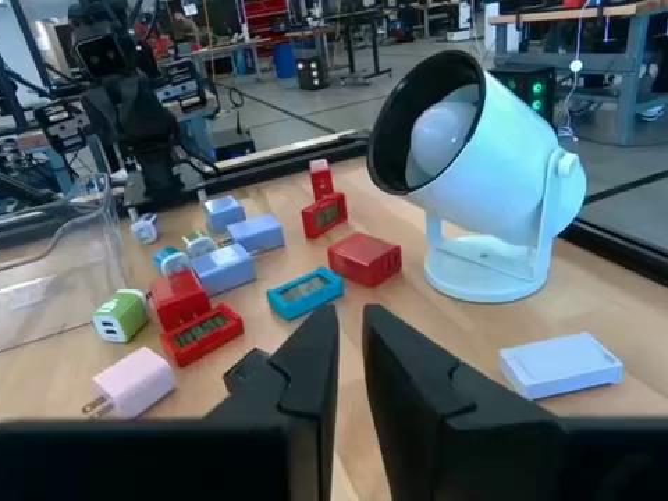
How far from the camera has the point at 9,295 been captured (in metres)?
0.502

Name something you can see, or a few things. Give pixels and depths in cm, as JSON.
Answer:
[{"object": "pink plug", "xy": [131, 383], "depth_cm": 30.7}]

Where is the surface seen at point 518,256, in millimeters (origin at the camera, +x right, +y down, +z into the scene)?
(162, 5, 407)

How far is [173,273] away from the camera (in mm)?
443

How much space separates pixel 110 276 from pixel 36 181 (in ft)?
5.888

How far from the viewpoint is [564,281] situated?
0.390 m

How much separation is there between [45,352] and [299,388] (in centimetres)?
42.4

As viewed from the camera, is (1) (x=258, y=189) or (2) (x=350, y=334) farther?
(1) (x=258, y=189)

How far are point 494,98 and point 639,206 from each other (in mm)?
2384

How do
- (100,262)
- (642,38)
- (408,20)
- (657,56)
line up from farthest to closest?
(408,20), (657,56), (642,38), (100,262)

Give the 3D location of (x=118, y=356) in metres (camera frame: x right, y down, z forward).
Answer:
(-0.184, 0.091, 0.377)

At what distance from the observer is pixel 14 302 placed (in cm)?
48.7

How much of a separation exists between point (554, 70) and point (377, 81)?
92.31 inches

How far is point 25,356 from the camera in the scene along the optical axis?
1.291ft

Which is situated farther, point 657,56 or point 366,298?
point 657,56

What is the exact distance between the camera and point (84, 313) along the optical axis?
1.464ft

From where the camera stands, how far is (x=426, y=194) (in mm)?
322

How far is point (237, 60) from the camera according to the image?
521.5 centimetres
